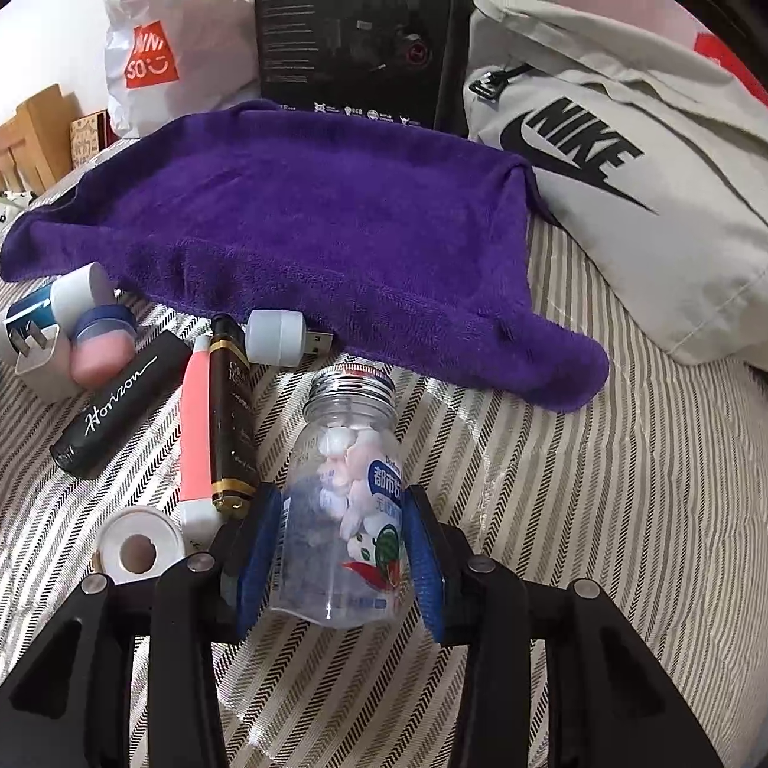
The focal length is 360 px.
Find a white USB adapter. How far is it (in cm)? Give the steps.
Pixel: (278, 337)
Endpoints: (244, 340), (332, 340)
Size in pixels = 332 − 244 = 88 px
Physical size ≈ 3.6 cm
Depth = focal length × physical size ÷ size in pixels = 360 × 3.6 ÷ 88 = 14.7 cm
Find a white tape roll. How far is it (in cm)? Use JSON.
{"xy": [139, 547], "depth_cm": 8.8}
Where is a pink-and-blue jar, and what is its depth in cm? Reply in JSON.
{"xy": [104, 349], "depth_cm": 13.8}
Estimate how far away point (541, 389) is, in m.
0.128
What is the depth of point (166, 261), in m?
0.147
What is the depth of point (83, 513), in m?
0.116
